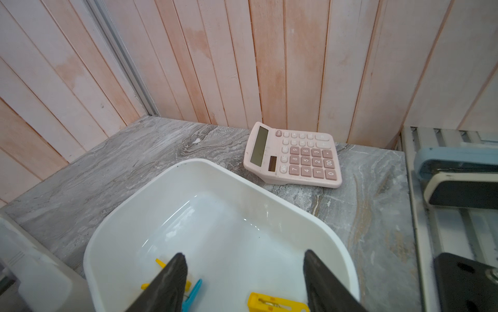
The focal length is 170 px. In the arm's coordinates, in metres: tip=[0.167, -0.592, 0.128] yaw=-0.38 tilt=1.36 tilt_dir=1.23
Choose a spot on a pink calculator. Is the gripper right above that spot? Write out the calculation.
Pink calculator: pixel (293, 155)
Spot straight below the gripper: (265, 308)
Error right in the image ≈ 0.064 m
Error up in the image ≈ 0.180 m
Image right, in the arm's axes = (cos(yaw), sin(yaw)) = (cos(-0.38), sin(-0.38)) = (0.929, -0.371)
Image up, in the arm's axes = (-sin(yaw), cos(yaw)) = (0.371, 0.929)
Move = error right · image right + error up · image up = 0.064 · (0.929, -0.371) + 0.180 · (0.371, 0.929) = (0.126, 0.143) m
Target = tip + move = (0.167, -0.592) + (0.126, 0.143) = (0.293, -0.449) m
Length of the move = √(0.126² + 0.143²) = 0.191 m
Lined up (within 0.02 m)? 0.191 ≥ 0.02, so no
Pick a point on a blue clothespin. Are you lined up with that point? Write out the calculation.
Blue clothespin: pixel (192, 295)
Spot straight below the gripper: (265, 308)
Error right in the image ≈ -0.076 m
Error up in the image ≈ 0.015 m
Image right, in the arm's axes = (cos(yaw), sin(yaw)) = (cos(-0.38), sin(-0.38)) = (0.929, -0.371)
Image up, in the arm's axes = (-sin(yaw), cos(yaw)) = (0.371, 0.929)
Move = error right · image right + error up · image up = -0.076 · (0.929, -0.371) + 0.015 · (0.371, 0.929) = (-0.065, 0.042) m
Target = tip + move = (0.167, -0.592) + (-0.065, 0.042) = (0.102, -0.550) m
Length of the move = √((-0.065)² + 0.042²) = 0.077 m
Lined up (within 0.02 m)? 0.077 ≥ 0.02, so no
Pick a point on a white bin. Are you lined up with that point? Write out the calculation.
White bin: pixel (215, 173)
Spot straight below the gripper: (265, 308)
Error right in the image ≈ -0.050 m
Error up in the image ≈ 0.130 m
Image right, in the arm's axes = (cos(yaw), sin(yaw)) = (cos(-0.38), sin(-0.38)) = (0.929, -0.371)
Image up, in the arm's axes = (-sin(yaw), cos(yaw)) = (0.371, 0.929)
Move = error right · image right + error up · image up = -0.050 · (0.929, -0.371) + 0.130 · (0.371, 0.929) = (0.002, 0.139) m
Target = tip + move = (0.167, -0.592) + (0.002, 0.139) = (0.169, -0.453) m
Length of the move = √(0.002² + 0.139²) = 0.139 m
Lined up (within 0.02 m)? 0.139 ≥ 0.02, so no
